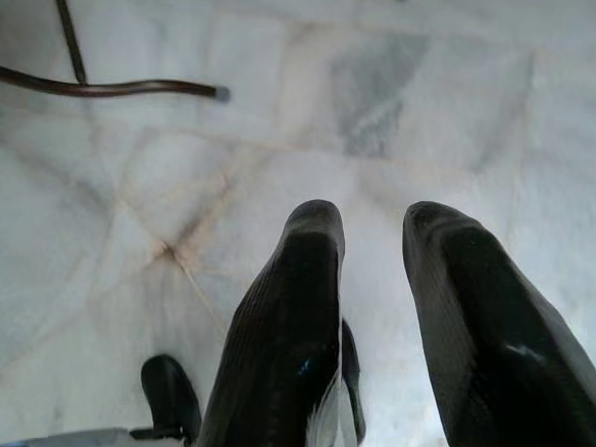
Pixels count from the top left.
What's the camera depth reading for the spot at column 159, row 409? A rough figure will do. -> 64 centimeters.
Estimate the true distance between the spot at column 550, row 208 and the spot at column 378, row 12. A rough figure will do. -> 49 centimeters.
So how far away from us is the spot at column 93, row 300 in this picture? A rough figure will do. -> 74 centimeters.
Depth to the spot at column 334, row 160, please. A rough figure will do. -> 72 centimeters.
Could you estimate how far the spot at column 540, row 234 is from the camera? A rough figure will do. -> 64 centimeters.
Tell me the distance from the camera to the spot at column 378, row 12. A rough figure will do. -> 80 centimeters.
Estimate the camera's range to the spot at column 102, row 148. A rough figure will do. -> 82 centimeters.
